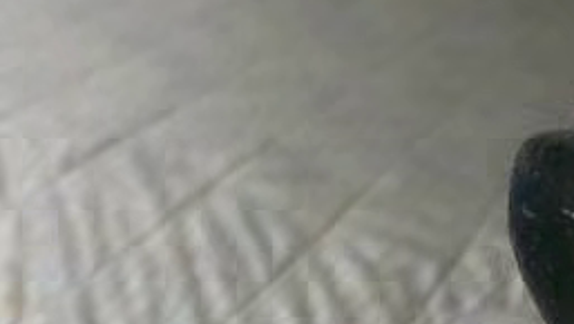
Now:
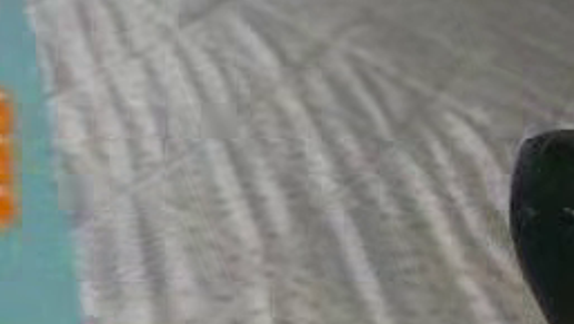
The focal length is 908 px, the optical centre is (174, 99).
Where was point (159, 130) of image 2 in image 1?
[14, 289]
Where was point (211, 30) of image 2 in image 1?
[93, 174]
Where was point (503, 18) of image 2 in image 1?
[419, 138]
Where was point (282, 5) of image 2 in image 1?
[176, 142]
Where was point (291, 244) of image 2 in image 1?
out of view
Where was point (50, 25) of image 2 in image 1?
out of view
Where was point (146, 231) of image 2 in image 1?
out of view
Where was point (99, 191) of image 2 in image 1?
out of view
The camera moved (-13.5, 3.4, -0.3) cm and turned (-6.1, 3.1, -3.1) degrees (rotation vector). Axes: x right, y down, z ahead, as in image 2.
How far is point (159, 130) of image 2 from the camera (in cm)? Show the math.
Same point in image 1: (14, 289)
Lens distortion: small
With the camera's turn undone = (14, 289) rotated by (6.1, -3.1, 3.1) degrees = (-42, 181)
Disparity in x = -42 - 159 = -201 px
Pixels from centre = -42 - 174 = -216 px
Depth = (focal length * move right - pixels from centre * move ahead) / disparity = (908 * (-13.5) - (-216) * (-0.3)) / (-201) = (-12258 - 64.8) / (-201) = -12322.8 / (-201) = 61.3 cm
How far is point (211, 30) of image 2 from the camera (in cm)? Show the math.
Same point in image 1: (93, 174)
Lens distortion: small
With the camera's turn undone = (93, 174) rotated by (6.1, -3.1, 3.1) degrees = (42, 72)
Disparity in x = 42 - 211 = -169 px
Pixels from centre = 42 - 174 = -132 px
Depth = (focal length * move right - pixels from centre * move ahead) / disparity = (908 * (-13.5) - (-132) * (-0.3)) / (-169) = (-12258 - 39.6) / (-169) = -12297.6 / (-169) = 72.8 cm
